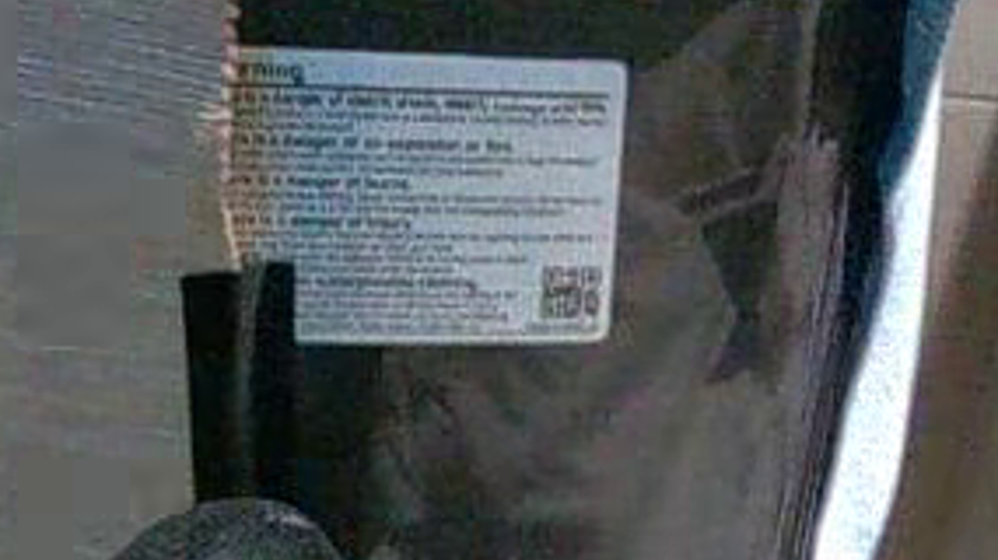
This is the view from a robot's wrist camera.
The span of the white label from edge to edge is 6.1 cm.
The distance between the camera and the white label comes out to 22.2 cm.
